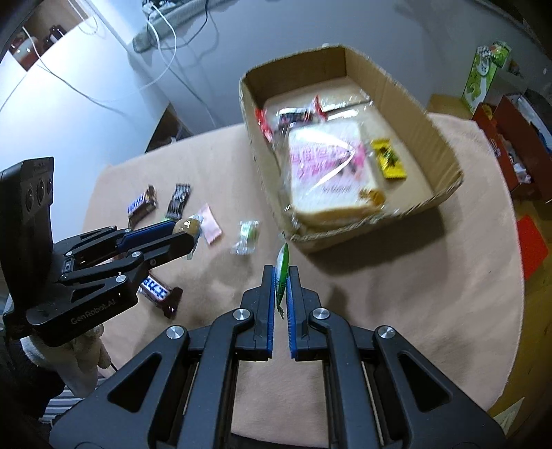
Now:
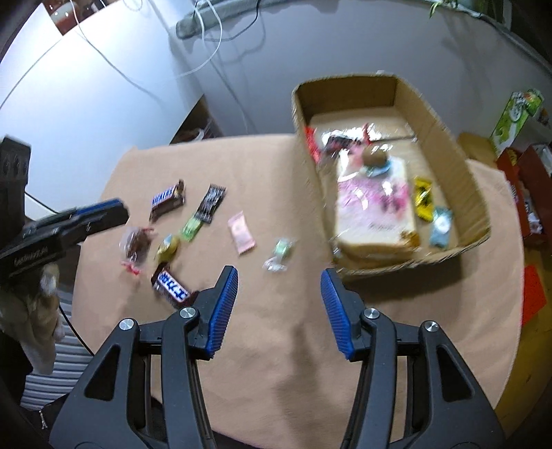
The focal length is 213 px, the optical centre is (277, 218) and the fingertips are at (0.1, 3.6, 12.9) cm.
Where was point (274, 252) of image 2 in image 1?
[240, 236]
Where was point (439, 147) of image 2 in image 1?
[395, 104]
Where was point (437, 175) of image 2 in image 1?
[399, 132]
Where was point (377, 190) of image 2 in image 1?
[331, 156]
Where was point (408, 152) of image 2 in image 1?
[365, 116]
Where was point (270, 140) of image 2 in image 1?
[229, 131]
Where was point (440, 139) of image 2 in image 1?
[394, 95]
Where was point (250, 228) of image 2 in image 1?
[216, 218]
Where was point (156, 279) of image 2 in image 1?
[140, 283]
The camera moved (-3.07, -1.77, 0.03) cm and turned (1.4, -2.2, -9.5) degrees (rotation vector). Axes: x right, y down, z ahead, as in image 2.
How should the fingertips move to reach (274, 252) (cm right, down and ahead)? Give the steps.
Match in image 1: (240, 236)
Lens distortion: small
Corrected for the turn = (240, 236) rotated by (-1.4, 2.2, 9.5) degrees = (245, 235)
Disparity in x = 245 - 274 = -29 px
Pixels from centre = 245 - 277 = -32 px
Depth = (focal length * move right - pixels from centre * move ahead) / disparity = (213 * (-3.07) - (-32) * 0.03) / (-29) = (-653.91 - (-0.96)) / (-29) = -652.95 / (-29) = 22.5 cm
Right of the camera = (x - centre x) * depth / focal length = (274 - 277) * 22.5 / 213 = -0.3 cm
Down from the camera = (y - centre y) * depth / focal length = (252 - 218) * 22.5 / 213 = 3.6 cm
Offset = (right, down, depth) - fingertips = (-0.3, 3.6, 22.5) - (0.1, 3.6, 12.9) = (-0.4, 0.0, 9.6) cm
Between the fingers? no
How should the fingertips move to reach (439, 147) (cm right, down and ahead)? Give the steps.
Match in image 1: (395, 104)
Lens distortion: too large to triangulate
Depth ≈ 18.8 cm
Right of the camera ≈ 19.3 cm
Down from the camera ≈ -8.3 cm
Offset = (right, down, depth) - fingertips = (19.3, -8.3, 18.8) - (0.1, 3.6, 12.9) = (19.2, -11.9, 5.9) cm
Between the fingers? no
